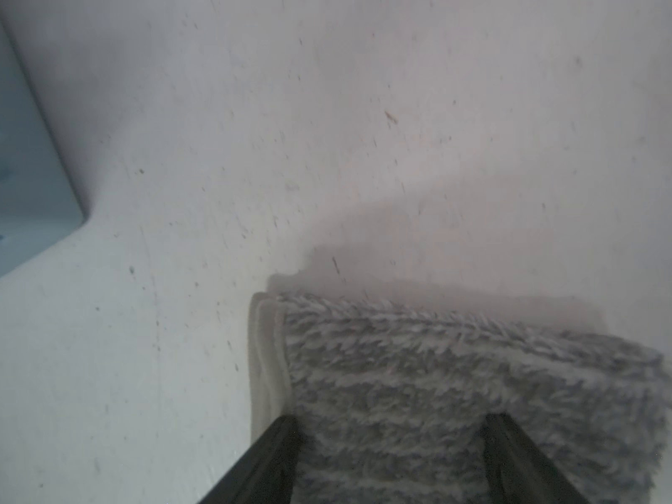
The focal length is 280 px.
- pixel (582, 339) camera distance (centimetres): 8
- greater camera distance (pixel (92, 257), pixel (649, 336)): pixel (92, 257)
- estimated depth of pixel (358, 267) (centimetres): 10
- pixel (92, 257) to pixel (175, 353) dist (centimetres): 5
